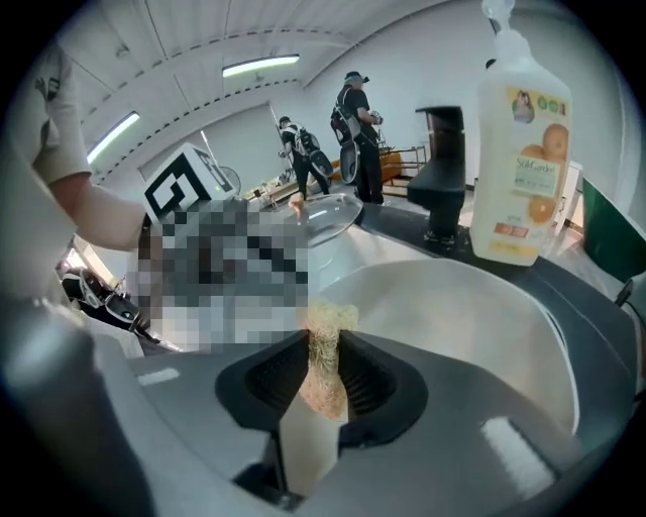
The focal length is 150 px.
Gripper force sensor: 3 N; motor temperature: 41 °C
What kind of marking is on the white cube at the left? A blocky black-and-white marker pattern
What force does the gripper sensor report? 3 N
How far back from the lens is the spot at pixel (449, 340)? Reply in plain English. From where the picture was taken, the spot at pixel (449, 340) is about 156 millimetres away.
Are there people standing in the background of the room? Yes, people are standing in the background.
Which sits in front relative to the camera, the spot at pixel (389, 271) or the sponge at pixel (325, 348)? Reply in plain English. Looking at the spot at pixel (389, 271) and the sponge at pixel (325, 348), what sits nearer the lens is the sponge at pixel (325, 348).
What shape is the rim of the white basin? The basin has a rounded, curved rim.
Please tell me the depth of the spot at pixel (351, 231) as seen from the camera. Reply in plain English. The camera is separated from the spot at pixel (351, 231) by 335 millimetres.
